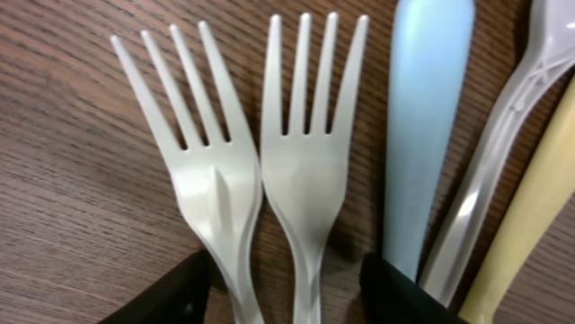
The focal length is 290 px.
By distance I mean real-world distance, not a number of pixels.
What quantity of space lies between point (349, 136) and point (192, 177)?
0.05 m

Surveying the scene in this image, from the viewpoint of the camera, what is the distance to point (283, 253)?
0.329 ft

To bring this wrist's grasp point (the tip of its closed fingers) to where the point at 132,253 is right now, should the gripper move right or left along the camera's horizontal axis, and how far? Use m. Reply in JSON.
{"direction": "left", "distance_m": 0.051}

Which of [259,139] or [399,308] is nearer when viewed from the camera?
[399,308]

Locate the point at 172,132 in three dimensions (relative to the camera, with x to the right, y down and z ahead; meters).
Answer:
(-0.034, -0.009, 0.087)

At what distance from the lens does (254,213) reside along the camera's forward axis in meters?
0.09

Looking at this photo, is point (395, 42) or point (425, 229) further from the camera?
point (425, 229)

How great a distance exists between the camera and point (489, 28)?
0.281 feet

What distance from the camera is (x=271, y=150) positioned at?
0.292 ft

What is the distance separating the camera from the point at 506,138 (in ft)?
0.30

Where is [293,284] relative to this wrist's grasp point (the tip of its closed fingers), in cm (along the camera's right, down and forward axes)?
(0.3, 1.0, 0.9)

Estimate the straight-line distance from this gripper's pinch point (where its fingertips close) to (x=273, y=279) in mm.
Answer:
11

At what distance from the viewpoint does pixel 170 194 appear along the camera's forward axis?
0.09 metres

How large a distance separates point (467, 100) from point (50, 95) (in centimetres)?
12.5

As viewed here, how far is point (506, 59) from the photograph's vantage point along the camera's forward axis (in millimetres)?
88

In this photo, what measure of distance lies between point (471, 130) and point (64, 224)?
0.13 m

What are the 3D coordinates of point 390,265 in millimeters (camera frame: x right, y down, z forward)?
(28, 29, 81)

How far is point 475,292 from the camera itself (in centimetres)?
10.8

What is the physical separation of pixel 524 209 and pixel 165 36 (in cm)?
12.6

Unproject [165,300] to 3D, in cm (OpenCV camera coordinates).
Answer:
(-2.7, 3.0, 6.4)

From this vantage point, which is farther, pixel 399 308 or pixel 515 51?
pixel 515 51

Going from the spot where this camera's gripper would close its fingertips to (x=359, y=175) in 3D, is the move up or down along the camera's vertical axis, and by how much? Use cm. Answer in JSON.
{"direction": "up", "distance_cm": 3.0}

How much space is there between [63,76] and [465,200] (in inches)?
5.13

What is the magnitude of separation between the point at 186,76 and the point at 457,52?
77mm

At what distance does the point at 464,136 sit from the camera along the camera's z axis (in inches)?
3.70
